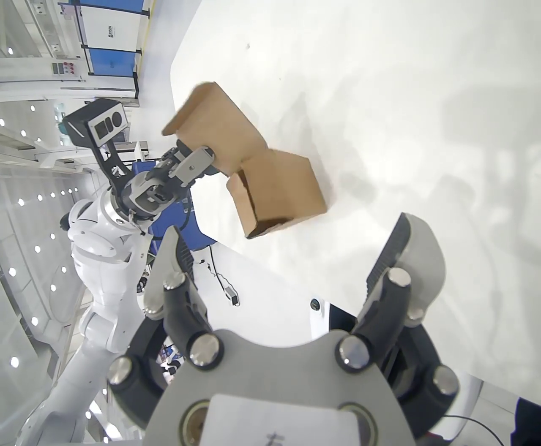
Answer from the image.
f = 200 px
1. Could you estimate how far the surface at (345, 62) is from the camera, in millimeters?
209
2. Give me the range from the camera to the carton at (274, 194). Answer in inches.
8.6
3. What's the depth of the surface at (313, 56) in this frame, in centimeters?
23.6
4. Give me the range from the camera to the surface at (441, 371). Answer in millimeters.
61
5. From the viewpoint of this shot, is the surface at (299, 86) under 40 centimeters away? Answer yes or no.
Yes
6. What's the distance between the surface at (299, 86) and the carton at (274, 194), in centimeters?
15.7
